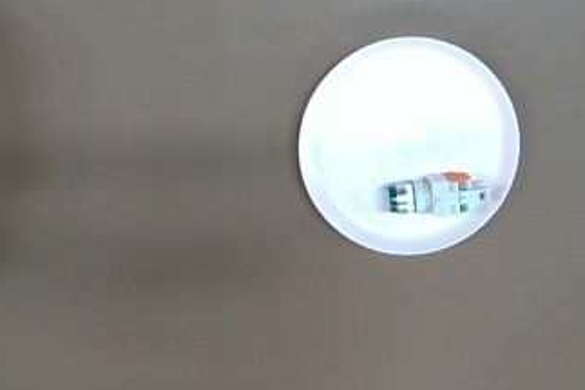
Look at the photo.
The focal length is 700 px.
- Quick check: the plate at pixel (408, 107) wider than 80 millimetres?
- yes
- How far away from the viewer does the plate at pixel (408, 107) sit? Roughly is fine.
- Roughly 24 inches.
